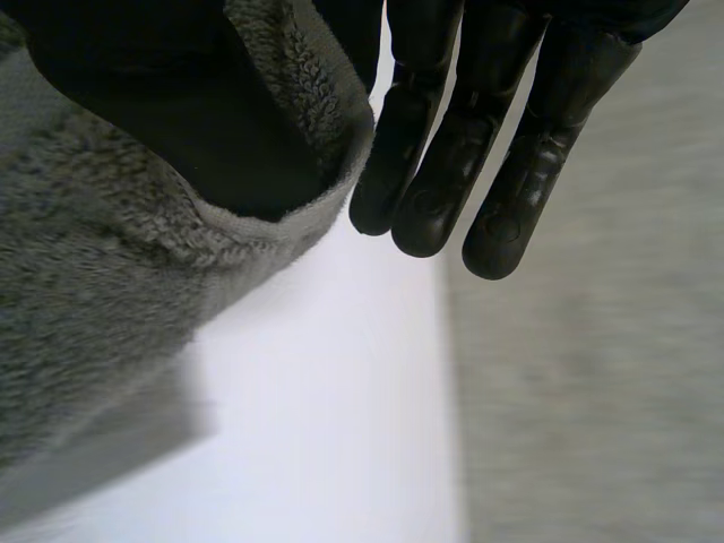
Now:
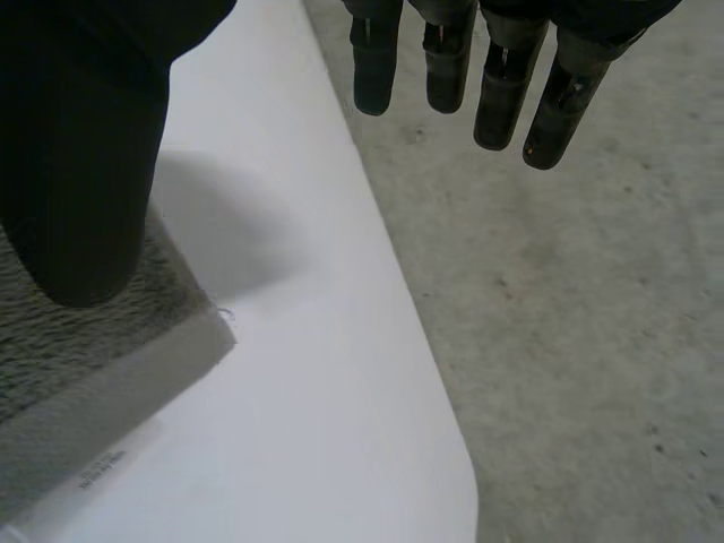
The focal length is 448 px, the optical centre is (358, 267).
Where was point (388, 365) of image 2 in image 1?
[406, 426]
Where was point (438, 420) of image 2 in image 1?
[441, 487]
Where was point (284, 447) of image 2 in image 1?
[295, 480]
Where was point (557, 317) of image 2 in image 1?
[583, 426]
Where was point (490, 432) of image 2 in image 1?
[489, 515]
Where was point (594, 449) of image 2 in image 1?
out of view
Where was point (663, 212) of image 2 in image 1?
[718, 359]
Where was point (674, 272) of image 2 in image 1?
[717, 421]
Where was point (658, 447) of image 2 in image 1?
out of view
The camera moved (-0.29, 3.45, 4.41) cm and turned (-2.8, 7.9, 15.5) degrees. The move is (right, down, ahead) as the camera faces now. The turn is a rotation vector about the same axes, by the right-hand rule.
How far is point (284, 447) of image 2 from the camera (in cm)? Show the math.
Same point in image 1: (295, 480)
Lens distortion: small
Corrected for the turn = (295, 480) rotated by (2.8, -7.9, -15.5) degrees = (290, 475)
Shift in y = 475 - 447 = 28 px
Pixels from centre = 475 - 267 = 208 px
Depth = (focal length × move down - pixels from centre × move ahead) / shift = (448 × 3.45 - 208 × 4.41) / 28 = (1545.6 - 917.28) / 28 = 628.32 / 28 = 22.4 cm
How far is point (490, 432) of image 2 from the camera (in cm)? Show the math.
Same point in image 1: (489, 515)
Lens distortion: small
Corrected for the turn = (489, 515) rotated by (2.8, -7.9, -15.5) degrees = (477, 446)
Shift in y = 446 - 432 = 14 px
Pixels from centre = 446 - 267 = 179 px
Depth = (focal length × move down - pixels from centre × move ahead) / shift = (448 × 3.45 - 179 × 4.41) / 14 = (1545.6 - 789.39) / 14 = 756.21 / 14 = 54.0 cm
